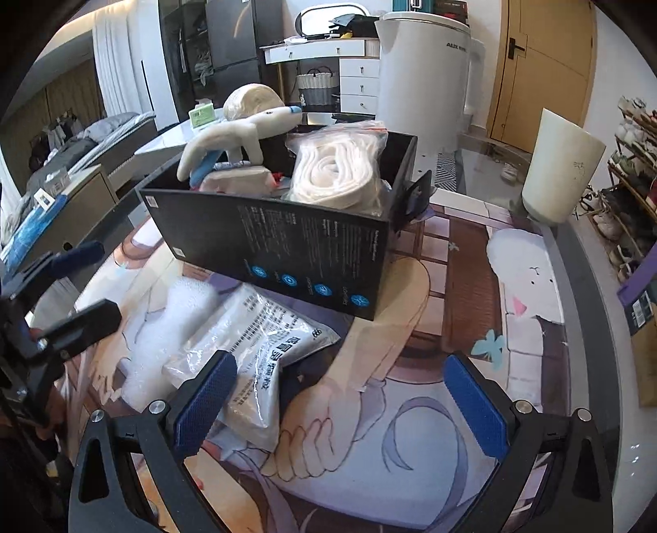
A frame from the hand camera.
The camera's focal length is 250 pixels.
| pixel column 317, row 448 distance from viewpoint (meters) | 0.105 |
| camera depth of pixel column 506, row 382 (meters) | 0.120 |
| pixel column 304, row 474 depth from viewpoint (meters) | 0.096 |
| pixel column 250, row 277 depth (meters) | 0.162 |
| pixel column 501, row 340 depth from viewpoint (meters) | 0.138 |
